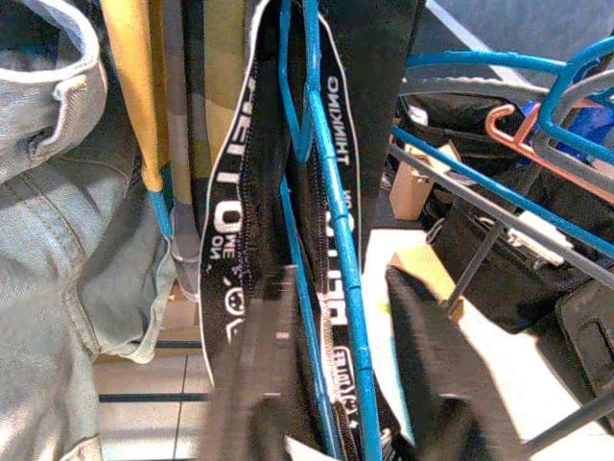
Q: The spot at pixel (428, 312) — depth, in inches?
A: 3.3 inches
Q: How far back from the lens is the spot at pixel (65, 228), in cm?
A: 23.3 centimeters
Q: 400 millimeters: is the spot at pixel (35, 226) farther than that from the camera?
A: no
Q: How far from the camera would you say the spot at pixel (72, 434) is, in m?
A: 0.314 meters
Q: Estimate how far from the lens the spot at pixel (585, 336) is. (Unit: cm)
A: 100.8 centimeters
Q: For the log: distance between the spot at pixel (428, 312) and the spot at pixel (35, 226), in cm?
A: 22.4 centimeters
